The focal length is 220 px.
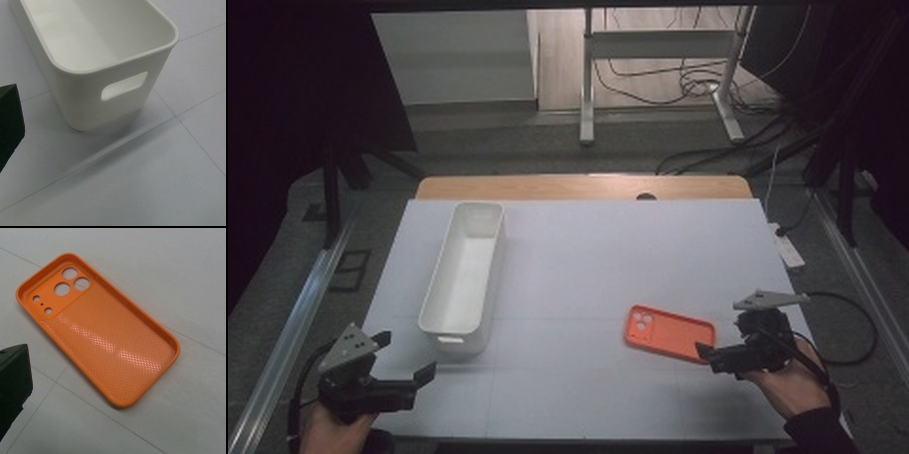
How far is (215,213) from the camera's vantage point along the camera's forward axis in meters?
0.18

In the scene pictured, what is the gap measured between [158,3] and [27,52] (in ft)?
0.71

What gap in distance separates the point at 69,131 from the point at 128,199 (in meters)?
0.08

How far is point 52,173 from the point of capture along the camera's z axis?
0.620 feet

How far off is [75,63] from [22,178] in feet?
0.46

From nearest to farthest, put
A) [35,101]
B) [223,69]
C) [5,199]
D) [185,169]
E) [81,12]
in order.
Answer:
[5,199] → [185,169] → [35,101] → [223,69] → [81,12]

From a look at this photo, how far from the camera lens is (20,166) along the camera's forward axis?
19.0cm

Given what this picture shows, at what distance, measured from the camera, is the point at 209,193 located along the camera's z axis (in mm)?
192

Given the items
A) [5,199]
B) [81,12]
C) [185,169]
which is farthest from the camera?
[81,12]

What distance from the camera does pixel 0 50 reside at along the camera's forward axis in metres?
0.26

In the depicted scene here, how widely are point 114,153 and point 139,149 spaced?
2.5 cm

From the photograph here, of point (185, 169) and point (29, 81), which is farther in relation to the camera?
point (29, 81)

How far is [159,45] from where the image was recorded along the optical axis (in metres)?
0.18

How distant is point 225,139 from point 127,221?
0.13 m

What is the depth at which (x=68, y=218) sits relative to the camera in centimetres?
17.2

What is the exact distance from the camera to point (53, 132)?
0.688 ft

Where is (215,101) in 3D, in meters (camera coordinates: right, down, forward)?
(0.118, -0.014, 0.247)

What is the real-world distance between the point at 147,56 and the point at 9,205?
6.19 inches

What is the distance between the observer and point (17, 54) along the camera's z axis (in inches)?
10.19

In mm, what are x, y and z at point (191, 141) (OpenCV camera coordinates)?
(79, 29, 217)

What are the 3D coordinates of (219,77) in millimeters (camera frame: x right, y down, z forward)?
(133, -45, 267)

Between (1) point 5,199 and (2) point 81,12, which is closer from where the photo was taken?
(1) point 5,199

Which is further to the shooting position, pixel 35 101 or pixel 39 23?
pixel 39 23
